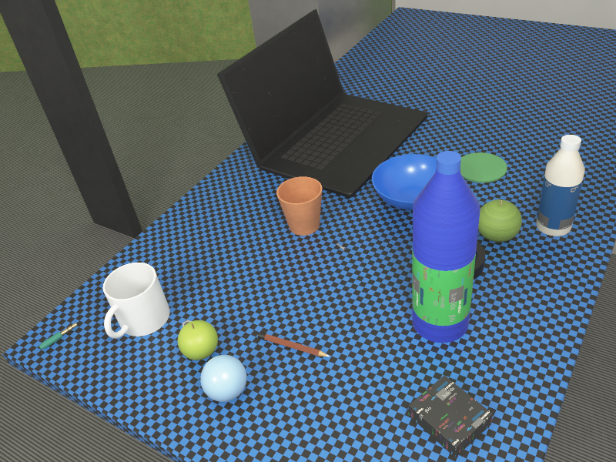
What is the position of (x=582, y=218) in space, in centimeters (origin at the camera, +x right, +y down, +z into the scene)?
(50.2, -2.3, 109.4)

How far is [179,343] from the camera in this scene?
918 millimetres

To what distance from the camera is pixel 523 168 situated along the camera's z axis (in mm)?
1228

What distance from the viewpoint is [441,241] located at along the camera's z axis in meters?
0.784

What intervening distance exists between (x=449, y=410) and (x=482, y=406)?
44 millimetres

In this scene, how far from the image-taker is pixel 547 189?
40.31 inches

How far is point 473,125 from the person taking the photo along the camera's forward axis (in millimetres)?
1372

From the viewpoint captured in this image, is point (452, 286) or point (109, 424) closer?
point (452, 286)

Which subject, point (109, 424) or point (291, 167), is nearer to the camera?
point (291, 167)

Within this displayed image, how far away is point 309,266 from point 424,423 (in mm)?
371

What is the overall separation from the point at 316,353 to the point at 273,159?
1.803 ft

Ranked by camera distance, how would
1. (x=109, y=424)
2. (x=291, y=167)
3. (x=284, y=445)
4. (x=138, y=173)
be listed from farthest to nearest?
(x=138, y=173)
(x=109, y=424)
(x=291, y=167)
(x=284, y=445)

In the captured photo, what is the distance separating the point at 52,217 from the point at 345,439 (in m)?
2.199

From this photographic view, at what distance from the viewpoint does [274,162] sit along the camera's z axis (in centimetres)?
132.4

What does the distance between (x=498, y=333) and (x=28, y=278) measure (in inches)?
78.40

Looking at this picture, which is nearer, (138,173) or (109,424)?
(109,424)

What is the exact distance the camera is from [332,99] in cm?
149.4

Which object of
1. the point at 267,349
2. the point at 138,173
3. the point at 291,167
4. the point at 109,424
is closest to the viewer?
the point at 267,349

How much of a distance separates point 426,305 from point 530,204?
15.64 inches

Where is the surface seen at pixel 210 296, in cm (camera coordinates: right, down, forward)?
(-17.1, 11.4, 104.8)

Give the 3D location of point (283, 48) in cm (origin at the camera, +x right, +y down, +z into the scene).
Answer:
(-5.5, -41.1, 134.8)

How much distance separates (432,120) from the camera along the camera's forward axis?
140.6 cm

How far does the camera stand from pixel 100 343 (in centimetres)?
99.2
